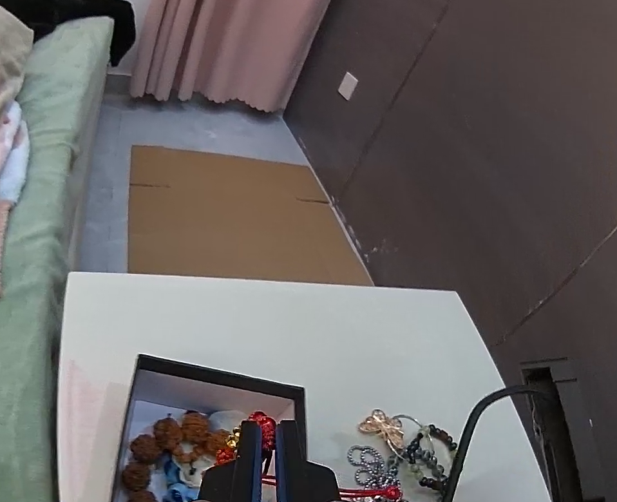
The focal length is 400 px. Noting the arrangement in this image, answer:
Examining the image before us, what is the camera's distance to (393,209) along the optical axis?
1.13 metres

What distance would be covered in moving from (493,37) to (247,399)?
1.01m

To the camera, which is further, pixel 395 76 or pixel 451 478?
pixel 395 76

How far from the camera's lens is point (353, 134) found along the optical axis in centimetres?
133.6

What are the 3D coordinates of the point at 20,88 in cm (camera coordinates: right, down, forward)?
(-45.6, -30.1, 49.4)

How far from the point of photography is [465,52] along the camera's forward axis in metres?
0.90

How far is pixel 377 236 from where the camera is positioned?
1.20 m

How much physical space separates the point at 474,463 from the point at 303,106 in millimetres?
1592

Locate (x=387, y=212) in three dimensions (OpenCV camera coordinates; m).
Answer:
(0.233, -0.116, 1.159)

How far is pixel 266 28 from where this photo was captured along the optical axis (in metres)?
1.43

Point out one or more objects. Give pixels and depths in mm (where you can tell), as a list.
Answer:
- open black box (221, 381): 223 mm
- dark wall (552, 140): 696 mm
- brown bead bracelet (154, 450)

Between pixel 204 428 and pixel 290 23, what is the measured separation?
5.205 feet

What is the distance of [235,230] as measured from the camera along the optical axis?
1.11m

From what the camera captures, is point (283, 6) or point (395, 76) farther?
point (283, 6)

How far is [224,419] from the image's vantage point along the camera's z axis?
24.0 cm

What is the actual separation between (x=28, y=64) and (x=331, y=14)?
1282 mm

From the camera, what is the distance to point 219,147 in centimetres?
143.1

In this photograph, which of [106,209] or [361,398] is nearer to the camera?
[361,398]
